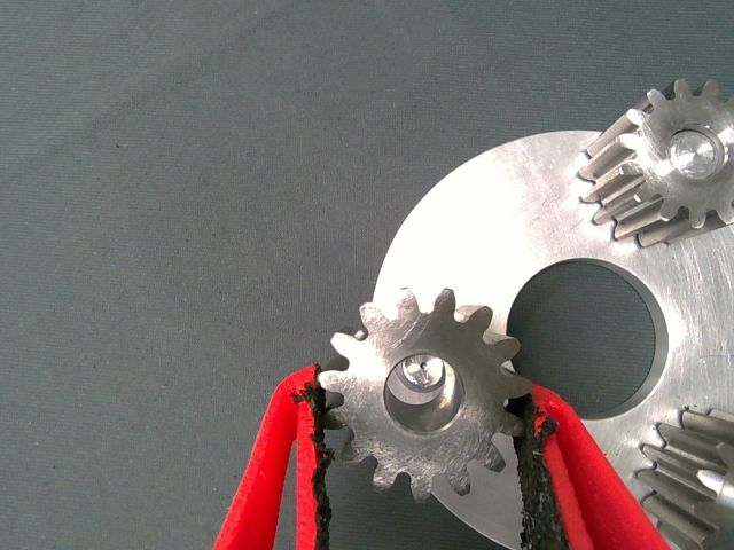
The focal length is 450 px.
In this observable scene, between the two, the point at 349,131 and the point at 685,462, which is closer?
the point at 685,462

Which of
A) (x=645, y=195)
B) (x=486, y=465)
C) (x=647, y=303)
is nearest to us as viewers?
(x=486, y=465)

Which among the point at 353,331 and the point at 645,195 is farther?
the point at 645,195

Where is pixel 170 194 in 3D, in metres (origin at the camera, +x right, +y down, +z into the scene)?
(-0.071, -0.030, 0.154)

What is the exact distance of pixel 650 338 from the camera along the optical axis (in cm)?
14.5

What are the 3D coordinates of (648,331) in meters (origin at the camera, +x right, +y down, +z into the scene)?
(0.090, 0.017, 0.145)

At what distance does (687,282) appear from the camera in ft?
0.458

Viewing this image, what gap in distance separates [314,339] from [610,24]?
0.154 meters

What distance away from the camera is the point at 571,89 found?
0.156 m

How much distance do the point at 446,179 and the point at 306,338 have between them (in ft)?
0.229

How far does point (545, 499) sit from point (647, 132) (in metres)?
0.100

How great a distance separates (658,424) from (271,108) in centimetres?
16.4

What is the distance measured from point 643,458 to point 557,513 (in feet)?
0.283

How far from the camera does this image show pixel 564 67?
15.8 cm

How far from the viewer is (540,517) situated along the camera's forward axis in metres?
0.073

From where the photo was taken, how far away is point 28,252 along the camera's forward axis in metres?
0.153

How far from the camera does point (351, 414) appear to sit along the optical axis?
0.277ft

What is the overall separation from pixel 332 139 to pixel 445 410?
4.15 inches

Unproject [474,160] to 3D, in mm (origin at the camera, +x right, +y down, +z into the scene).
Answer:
(33, -39, 147)

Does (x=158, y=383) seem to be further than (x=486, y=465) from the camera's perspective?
Yes

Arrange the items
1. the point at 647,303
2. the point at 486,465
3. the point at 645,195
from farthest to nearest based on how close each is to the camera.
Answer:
the point at 647,303
the point at 645,195
the point at 486,465

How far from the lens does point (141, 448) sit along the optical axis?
0.144 meters

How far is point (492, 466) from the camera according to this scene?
3.30 inches
